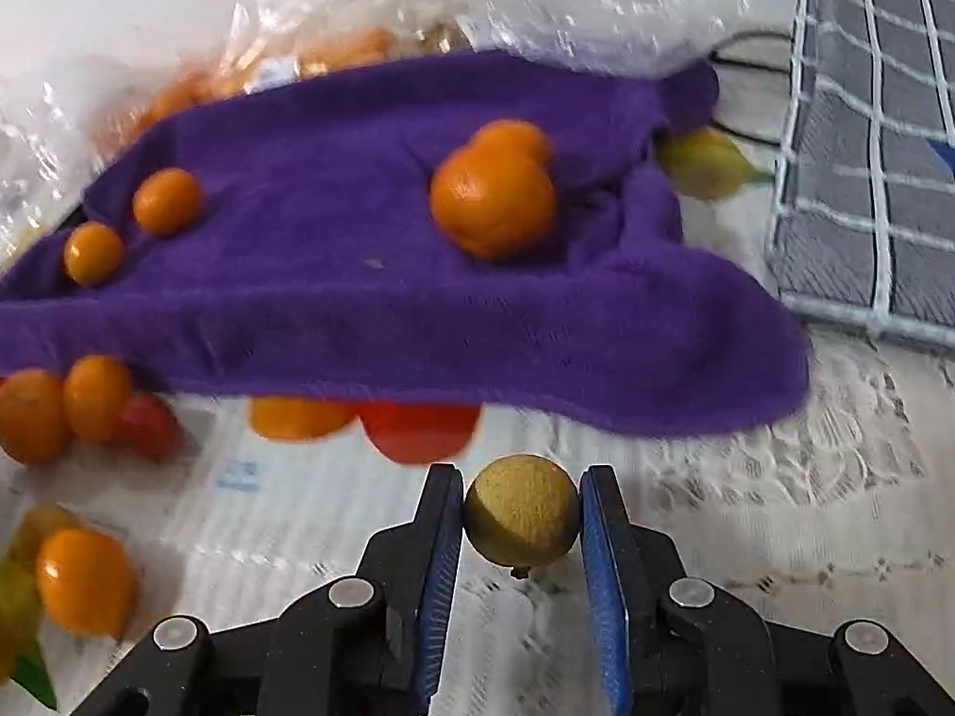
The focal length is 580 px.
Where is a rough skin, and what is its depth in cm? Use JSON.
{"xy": [519, 512], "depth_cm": 11.1}
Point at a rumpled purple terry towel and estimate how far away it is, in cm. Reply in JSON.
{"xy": [359, 296], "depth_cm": 15.9}
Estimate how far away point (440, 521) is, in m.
0.100
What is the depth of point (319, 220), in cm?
25.5
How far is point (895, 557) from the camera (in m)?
0.114
